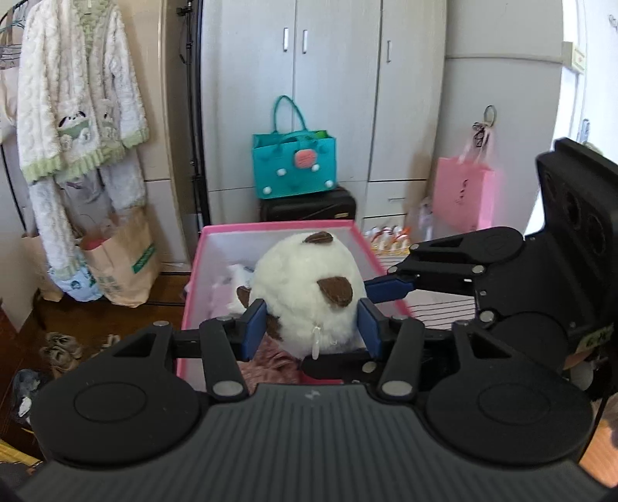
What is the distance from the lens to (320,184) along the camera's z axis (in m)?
0.989

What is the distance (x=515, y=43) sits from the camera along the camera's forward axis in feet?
2.005

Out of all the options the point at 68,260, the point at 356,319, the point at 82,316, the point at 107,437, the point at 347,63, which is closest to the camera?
the point at 107,437

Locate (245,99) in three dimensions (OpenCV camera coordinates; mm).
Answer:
(-232, -493, 921)

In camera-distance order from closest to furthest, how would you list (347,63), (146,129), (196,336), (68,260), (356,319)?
(196,336) < (356,319) < (68,260) < (146,129) < (347,63)

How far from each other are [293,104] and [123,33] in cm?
69.8

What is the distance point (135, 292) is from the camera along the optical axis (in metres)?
0.931

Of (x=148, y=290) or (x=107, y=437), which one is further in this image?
(x=148, y=290)

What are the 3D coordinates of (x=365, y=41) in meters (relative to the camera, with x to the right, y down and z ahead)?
(0.210, -0.750, 0.898)

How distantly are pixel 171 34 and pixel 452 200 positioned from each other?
1312mm

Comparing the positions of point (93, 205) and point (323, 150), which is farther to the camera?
point (93, 205)

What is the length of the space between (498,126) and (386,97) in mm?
463

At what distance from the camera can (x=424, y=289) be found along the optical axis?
172 millimetres

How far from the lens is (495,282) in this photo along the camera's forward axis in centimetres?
12.7

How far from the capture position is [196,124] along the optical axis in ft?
3.033

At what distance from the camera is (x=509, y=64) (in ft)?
2.237

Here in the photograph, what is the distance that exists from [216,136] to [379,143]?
0.656m

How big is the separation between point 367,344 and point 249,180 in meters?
1.034

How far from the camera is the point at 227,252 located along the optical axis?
1.200ft

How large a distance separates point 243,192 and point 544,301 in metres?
1.090

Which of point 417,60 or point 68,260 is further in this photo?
point 417,60

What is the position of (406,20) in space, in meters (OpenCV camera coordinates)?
(0.391, -0.887, 0.871)

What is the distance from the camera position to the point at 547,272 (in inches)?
4.42
